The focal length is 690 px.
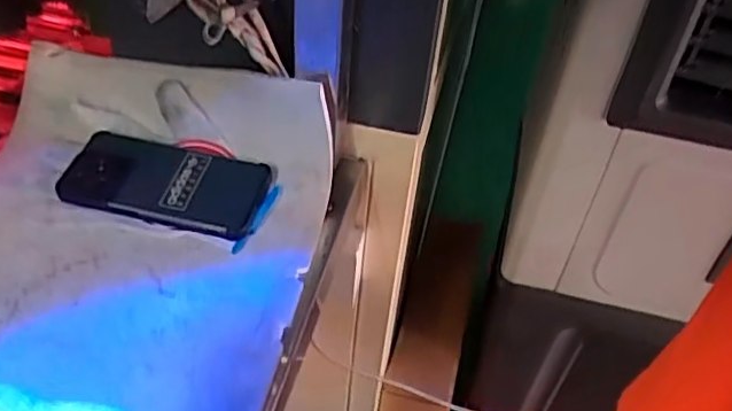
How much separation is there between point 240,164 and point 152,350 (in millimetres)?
184

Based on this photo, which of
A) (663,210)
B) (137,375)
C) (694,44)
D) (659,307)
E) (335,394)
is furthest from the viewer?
(335,394)

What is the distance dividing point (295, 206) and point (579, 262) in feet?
1.306

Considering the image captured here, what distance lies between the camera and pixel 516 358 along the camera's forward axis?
98.9cm

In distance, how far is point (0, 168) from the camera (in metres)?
0.610

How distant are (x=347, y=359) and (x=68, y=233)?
378 millimetres

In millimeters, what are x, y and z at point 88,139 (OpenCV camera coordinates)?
(-249, -59, 628)

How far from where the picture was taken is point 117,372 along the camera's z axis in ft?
1.572

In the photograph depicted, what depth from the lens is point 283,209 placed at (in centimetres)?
59.5

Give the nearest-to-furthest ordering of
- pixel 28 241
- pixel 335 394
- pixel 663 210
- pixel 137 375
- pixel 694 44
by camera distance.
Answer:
1. pixel 137 375
2. pixel 28 241
3. pixel 694 44
4. pixel 663 210
5. pixel 335 394

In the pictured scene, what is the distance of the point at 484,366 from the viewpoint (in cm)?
101.9

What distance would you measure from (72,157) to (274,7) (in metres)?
0.227

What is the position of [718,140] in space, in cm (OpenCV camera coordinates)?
(33.8, -6.2, 65.5)

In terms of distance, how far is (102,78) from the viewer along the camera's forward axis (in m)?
0.646

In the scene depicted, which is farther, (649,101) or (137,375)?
(649,101)

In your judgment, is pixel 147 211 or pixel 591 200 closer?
pixel 147 211

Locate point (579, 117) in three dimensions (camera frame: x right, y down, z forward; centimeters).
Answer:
(21.6, -8.9, 69.4)

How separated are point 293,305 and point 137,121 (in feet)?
0.785

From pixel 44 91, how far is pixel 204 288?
257 mm

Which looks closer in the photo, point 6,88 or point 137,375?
point 137,375

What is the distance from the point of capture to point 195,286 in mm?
534

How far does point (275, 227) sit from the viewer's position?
1.926 feet

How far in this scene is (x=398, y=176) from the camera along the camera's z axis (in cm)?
70.5
